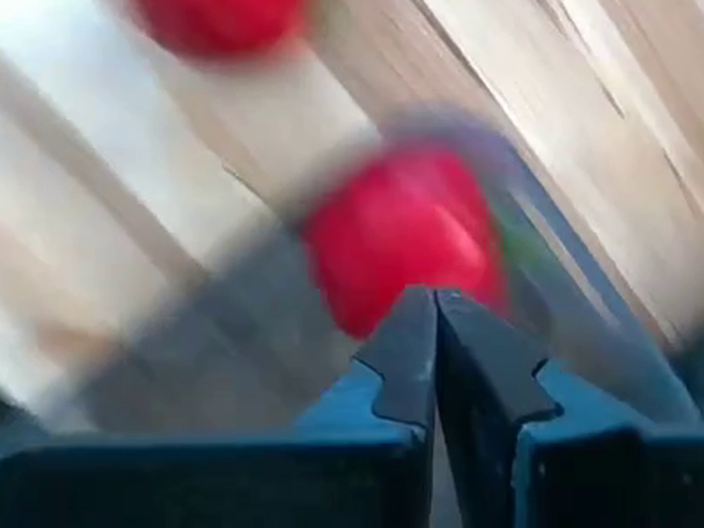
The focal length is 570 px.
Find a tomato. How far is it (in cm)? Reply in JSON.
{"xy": [400, 234], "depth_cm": 16.9}
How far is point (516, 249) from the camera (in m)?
0.237
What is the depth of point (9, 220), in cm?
21.4
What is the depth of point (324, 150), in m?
0.221
